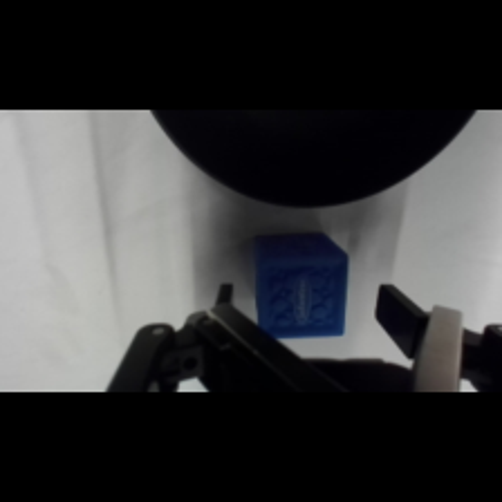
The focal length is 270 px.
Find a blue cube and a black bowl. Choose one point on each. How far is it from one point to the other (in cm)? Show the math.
Blue cube: pixel (301, 281), depth ≈ 16.5 cm
Black bowl: pixel (285, 157), depth ≈ 17.1 cm
Gap across the image ≈ 7.8 cm
Depth gap = 17.1 - 16.5 = 0.6 cm
Straight-line distance = √(gap across the image² + depth gap²) = √(7.8² + 0.6²) = 7.8 cm
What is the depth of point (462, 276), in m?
0.216
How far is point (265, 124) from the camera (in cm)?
17.8
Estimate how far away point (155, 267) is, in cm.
21.0
